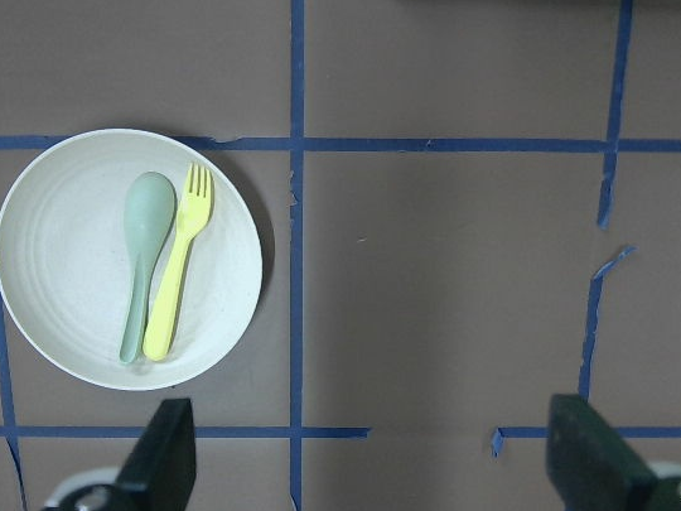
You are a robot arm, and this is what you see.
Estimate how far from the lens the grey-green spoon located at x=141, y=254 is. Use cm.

44.6

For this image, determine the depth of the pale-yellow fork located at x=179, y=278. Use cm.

45.2

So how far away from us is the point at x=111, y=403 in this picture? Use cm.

48.1

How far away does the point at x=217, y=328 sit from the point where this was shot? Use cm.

46.2

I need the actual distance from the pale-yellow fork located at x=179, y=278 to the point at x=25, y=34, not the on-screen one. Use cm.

20.7

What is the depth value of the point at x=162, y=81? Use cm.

43.3

